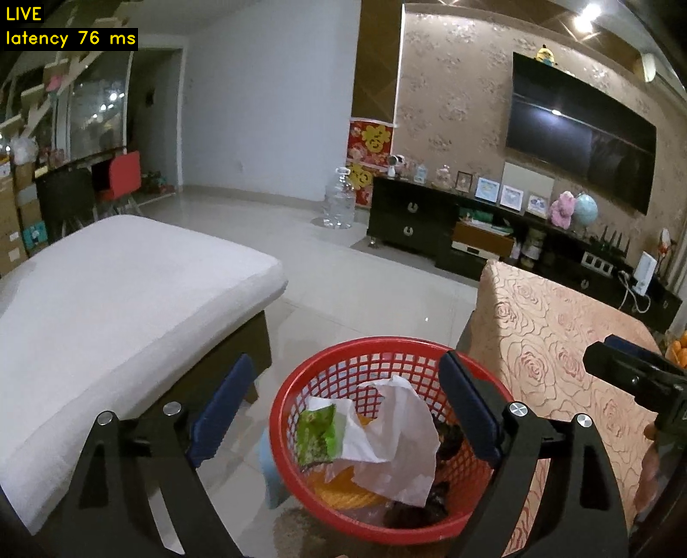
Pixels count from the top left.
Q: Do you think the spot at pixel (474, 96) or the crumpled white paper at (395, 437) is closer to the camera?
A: The crumpled white paper at (395, 437) is closer to the camera.
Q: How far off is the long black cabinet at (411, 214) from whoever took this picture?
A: Estimated at 141.6 cm.
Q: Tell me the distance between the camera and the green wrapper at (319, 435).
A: I'd estimate 19.5 cm.
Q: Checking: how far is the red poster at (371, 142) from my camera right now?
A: Roughly 171.6 cm from the viewpoint.
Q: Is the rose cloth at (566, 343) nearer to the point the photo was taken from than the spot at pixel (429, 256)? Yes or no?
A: Yes.
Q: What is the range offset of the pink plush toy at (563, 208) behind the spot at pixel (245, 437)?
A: The pink plush toy at (563, 208) sits 43.8 cm further back.
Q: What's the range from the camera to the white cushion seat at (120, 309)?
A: That's 29.6 cm.
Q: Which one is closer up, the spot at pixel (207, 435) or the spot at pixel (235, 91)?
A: Looks like the spot at pixel (207, 435).
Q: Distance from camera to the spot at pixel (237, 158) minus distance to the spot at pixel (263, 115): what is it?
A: The spot at pixel (237, 158) is 34.5 cm farther back.
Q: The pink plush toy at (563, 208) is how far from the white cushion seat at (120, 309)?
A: It's about 174.0 cm.
